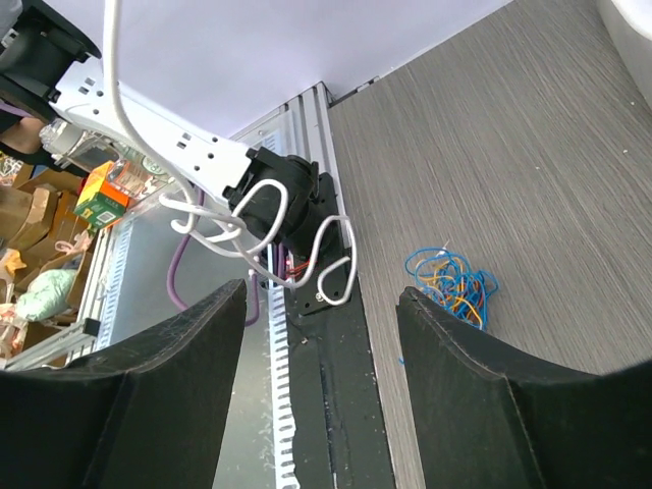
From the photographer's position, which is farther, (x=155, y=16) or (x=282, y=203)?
(x=155, y=16)

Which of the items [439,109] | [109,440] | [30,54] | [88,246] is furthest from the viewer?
[88,246]

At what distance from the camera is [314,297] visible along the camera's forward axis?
0.471 metres

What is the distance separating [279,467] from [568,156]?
42.5cm

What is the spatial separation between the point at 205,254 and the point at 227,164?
27.2 cm

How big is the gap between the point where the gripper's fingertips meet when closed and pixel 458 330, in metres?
0.062

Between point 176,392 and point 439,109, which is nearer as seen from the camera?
point 176,392

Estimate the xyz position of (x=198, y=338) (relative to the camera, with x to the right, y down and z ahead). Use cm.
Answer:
(-3.1, 2.3, 9.7)

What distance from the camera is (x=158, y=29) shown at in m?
0.580

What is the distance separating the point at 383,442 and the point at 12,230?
2.802m

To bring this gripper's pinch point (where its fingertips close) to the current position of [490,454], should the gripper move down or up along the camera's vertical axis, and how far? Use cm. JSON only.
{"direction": "down", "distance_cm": 1.8}

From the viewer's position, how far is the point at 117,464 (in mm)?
65

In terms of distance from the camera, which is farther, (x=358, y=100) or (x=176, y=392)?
(x=358, y=100)

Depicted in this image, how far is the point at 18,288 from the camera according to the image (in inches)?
94.36

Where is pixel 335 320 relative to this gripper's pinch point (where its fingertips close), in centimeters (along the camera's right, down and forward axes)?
(1.2, 6.8, 29.9)

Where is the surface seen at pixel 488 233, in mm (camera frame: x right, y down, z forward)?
(162, -10, 399)

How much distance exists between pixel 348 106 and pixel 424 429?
0.566 meters

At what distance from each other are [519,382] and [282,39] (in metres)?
0.658

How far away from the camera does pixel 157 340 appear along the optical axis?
9.0 cm

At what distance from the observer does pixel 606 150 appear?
14.70 inches

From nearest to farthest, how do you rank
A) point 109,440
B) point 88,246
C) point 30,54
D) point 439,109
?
point 109,440 → point 30,54 → point 439,109 → point 88,246

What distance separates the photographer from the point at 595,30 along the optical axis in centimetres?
43.9

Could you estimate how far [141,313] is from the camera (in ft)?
2.144

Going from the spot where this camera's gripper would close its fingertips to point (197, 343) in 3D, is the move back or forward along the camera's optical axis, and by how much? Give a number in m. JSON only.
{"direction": "back", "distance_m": 0.054}

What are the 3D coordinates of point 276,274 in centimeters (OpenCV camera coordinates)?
(-6.7, 4.0, 52.4)

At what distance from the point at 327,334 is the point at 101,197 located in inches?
24.31

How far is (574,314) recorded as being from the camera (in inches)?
12.91
